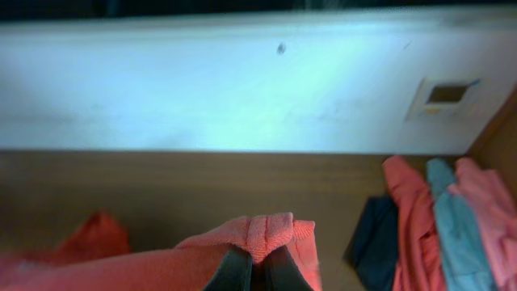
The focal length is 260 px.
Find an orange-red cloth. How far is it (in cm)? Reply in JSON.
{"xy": [418, 275], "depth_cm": 50.2}
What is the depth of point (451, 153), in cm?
78.1
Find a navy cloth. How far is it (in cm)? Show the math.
Position in the image: (372, 251)
Edges: (350, 243), (397, 243)
Size in pixels = 397 - 350 = 47 px
Real size ≈ 9.9 cm
Depth = focal length · real size / size in pixels = 260 · 9.9 / 47 = 54.8 cm
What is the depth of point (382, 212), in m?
0.635
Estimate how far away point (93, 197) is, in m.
0.736
